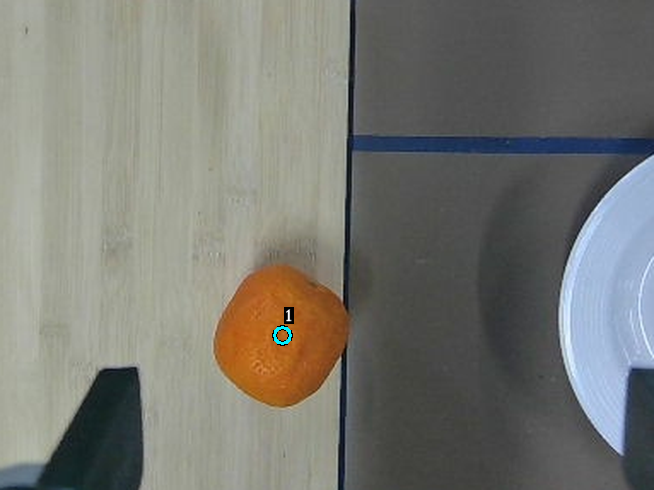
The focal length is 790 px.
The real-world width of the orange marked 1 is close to 6.8 centimeters.
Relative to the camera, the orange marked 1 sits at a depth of 42.8 centimeters.
